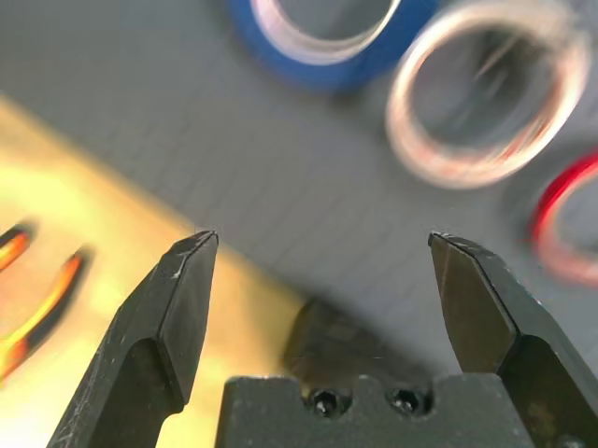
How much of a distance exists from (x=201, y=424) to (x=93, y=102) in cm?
24.8

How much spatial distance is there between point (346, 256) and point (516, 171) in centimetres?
13.4

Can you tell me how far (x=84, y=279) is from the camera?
24.5 centimetres

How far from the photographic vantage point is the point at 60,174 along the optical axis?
0.29 meters

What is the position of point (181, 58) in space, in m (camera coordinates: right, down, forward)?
(-0.077, -0.112, 0.251)

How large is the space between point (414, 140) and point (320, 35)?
0.08 m

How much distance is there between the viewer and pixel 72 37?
0.26 meters

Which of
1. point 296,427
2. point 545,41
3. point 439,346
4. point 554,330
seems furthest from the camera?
point 439,346

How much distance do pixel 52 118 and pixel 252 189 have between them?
17.9 centimetres

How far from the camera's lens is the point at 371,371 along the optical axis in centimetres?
28.1

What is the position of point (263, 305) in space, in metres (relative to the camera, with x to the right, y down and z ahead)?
(-0.027, 0.070, 0.310)

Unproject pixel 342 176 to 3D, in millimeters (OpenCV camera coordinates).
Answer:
(34, -32, 266)

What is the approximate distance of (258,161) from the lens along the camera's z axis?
0.28 metres

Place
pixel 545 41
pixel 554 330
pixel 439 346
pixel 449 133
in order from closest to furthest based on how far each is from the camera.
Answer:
pixel 554 330, pixel 545 41, pixel 449 133, pixel 439 346

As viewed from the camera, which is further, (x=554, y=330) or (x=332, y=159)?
(x=332, y=159)

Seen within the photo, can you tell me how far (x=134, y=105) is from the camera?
0.28 metres

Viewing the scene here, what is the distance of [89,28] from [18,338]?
8.18 inches

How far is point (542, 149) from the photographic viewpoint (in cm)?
22.3

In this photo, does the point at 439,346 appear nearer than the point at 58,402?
No

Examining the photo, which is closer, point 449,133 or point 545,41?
point 545,41

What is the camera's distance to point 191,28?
0.786ft

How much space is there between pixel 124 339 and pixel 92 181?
0.27 metres

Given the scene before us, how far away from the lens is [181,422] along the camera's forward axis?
22.1 cm
